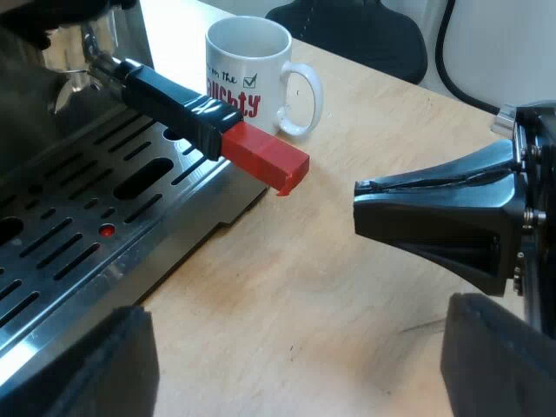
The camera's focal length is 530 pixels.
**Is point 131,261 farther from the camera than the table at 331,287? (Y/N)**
N

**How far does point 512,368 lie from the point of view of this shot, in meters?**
about 0.089 m

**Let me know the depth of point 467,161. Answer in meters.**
about 0.242 m

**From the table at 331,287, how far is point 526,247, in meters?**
about 0.216 m

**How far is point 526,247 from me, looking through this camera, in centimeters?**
about 21.4 cm

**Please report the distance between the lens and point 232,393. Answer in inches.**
about 13.7 in

